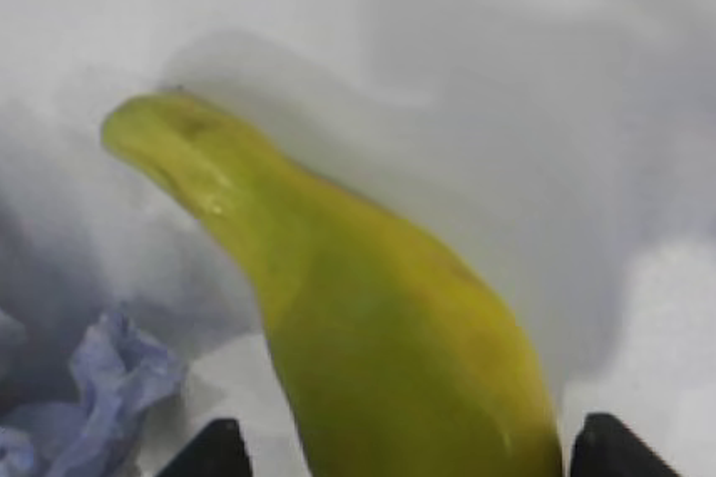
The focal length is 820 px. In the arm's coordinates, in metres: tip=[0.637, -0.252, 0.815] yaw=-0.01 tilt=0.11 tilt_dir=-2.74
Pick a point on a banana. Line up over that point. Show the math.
Banana: at (409, 402)
Where the gripper would land: (403, 440)
Error right in the image ≈ 0.002 m
Error up in the image ≈ 0.015 m
Image right, in the arm's axes = (cos(yaw), sin(yaw)) = (cos(-0.01), sin(-0.01)) = (1.000, -0.010)
Image up, in the arm's axes = (-sin(yaw), cos(yaw)) = (0.010, 1.000)
Move = error right · image right + error up · image up = 0.002 · (1.000, -0.010) + 0.015 · (0.010, 1.000) = (0.002, 0.015) m
Target = tip + move = (0.637, -0.252) + (0.002, 0.015) = (0.639, -0.237) m
Length of the move = √(0.002² + 0.015²) = 0.015 m
Lined up before the move (within 0.02 m)? 0.015 < 0.02, so yes
